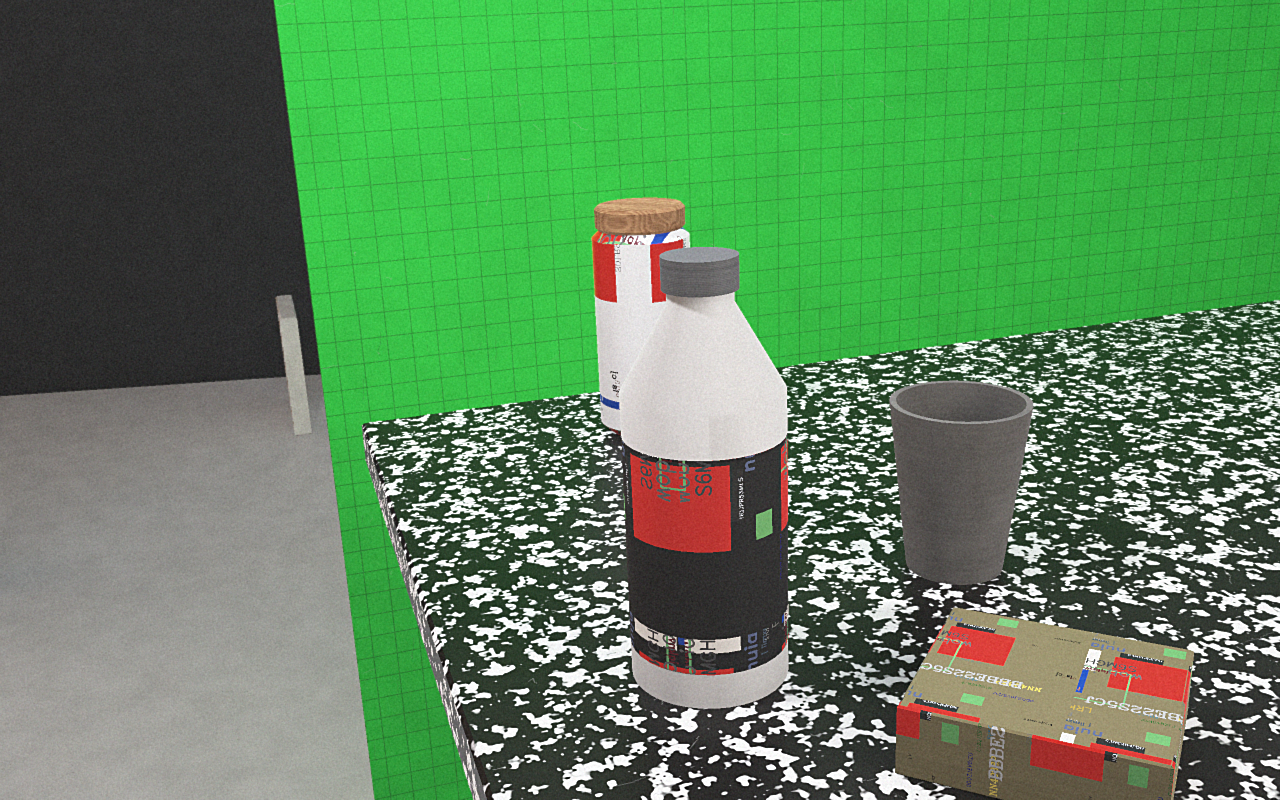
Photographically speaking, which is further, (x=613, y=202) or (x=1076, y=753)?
(x=613, y=202)

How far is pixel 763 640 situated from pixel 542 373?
0.77 metres

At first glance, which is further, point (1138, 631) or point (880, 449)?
point (880, 449)

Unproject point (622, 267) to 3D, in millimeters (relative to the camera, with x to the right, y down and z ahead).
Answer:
(-11, -81, 749)

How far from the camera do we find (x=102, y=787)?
1.57 meters

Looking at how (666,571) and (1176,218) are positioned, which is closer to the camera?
(666,571)

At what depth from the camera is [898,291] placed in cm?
133.0

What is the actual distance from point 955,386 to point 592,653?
222mm

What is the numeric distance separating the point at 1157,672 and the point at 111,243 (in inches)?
125.99

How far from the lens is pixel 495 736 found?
470mm

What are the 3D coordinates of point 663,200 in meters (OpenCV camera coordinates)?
(0.015, -0.127, 0.776)

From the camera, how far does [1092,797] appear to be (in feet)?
1.33

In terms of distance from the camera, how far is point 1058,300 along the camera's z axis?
139.8cm

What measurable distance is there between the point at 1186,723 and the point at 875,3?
0.93 metres

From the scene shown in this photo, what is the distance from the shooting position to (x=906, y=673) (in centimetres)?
50.2

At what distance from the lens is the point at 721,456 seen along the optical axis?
1.478 ft

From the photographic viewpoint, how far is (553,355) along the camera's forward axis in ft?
4.03
